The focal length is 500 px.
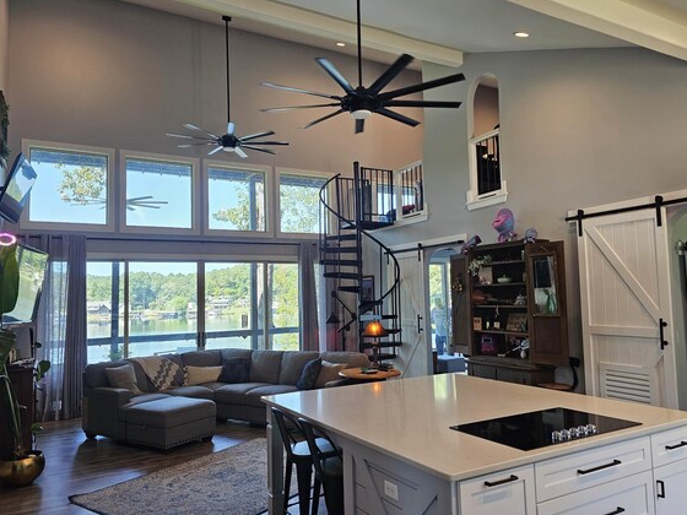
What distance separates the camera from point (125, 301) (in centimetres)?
802

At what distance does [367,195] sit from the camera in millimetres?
9045

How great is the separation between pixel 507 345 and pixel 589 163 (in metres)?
2.40

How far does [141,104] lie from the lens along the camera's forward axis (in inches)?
324

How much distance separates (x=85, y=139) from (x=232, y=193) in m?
2.40

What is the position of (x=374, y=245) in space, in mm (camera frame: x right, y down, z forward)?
(608, -223, 9749)

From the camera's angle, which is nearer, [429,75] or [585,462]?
[585,462]

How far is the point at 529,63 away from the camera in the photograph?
6.16 meters

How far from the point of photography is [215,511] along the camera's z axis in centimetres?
376

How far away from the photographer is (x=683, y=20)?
13.1 feet

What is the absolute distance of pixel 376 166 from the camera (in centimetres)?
1014

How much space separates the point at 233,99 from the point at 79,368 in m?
5.08

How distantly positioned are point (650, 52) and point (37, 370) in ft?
22.4

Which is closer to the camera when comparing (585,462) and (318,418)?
(585,462)

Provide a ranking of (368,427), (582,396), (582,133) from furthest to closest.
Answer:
(582,133) > (582,396) > (368,427)

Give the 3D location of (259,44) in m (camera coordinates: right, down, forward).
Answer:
(-1.53, -3.88, 9.24)

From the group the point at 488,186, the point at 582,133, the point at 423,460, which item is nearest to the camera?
the point at 423,460

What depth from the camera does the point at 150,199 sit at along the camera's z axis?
8.19 meters

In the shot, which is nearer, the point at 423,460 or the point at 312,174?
the point at 423,460

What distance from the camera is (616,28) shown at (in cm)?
387

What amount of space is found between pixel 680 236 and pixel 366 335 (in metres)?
3.96

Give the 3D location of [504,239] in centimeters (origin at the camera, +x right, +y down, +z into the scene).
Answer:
(201, -22, 624)

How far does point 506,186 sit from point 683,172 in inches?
83.4
